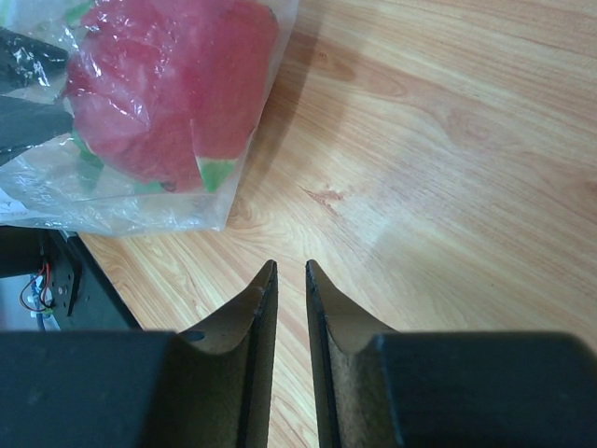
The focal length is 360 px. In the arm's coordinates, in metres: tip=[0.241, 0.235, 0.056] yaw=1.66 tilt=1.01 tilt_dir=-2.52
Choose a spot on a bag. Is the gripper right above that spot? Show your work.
Bag: at (133, 98)
Where the gripper would land: (349, 259)
Gap right in the picture: about -0.053 m
Gap up in the picture: about 0.071 m
Picture right, in the arm's axes = (cos(yaw), sin(yaw)) = (cos(1.66), sin(1.66)) = (-0.089, 0.996)
Picture up, in the arm's axes = (-sin(yaw), cos(yaw)) = (-0.996, -0.089)
Move = gap right * picture right + gap up * picture up = -0.053 * (-0.089, 0.996) + 0.071 * (-0.996, -0.089) = (-0.066, -0.059) m
New position = tip + move = (0.241, 0.235) + (-0.066, -0.059) = (0.175, 0.176) m
Distance to move = sqrt((-0.066)^2 + (-0.059)^2) = 0.089 m
Lined up (within 0.02 m)? 0.089 >= 0.02, so no
